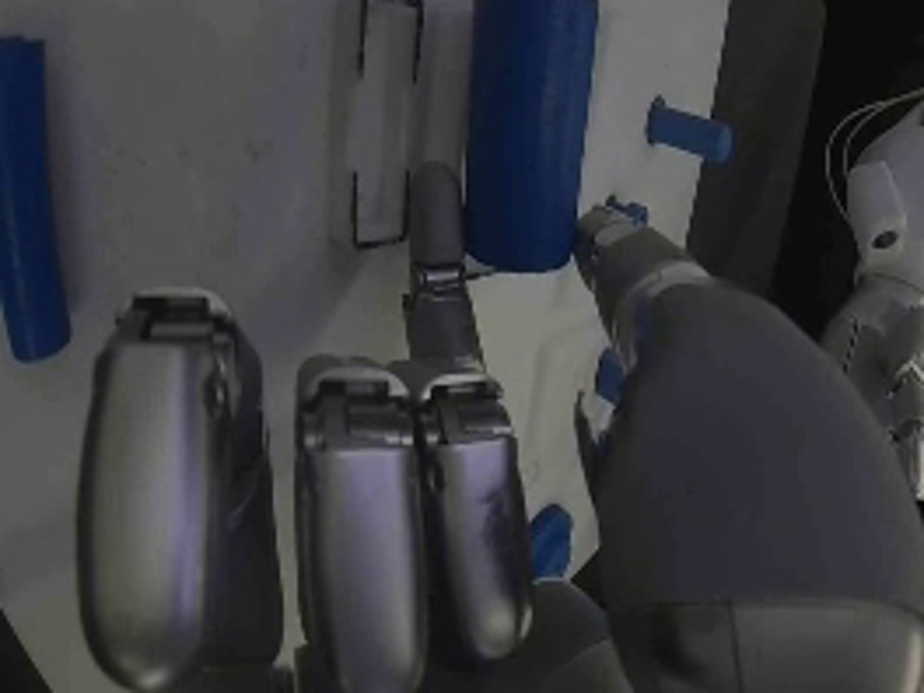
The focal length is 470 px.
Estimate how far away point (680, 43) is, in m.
0.246
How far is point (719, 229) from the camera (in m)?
0.388
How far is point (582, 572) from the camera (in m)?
0.393
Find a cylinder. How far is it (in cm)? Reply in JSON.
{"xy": [530, 54], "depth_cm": 11.4}
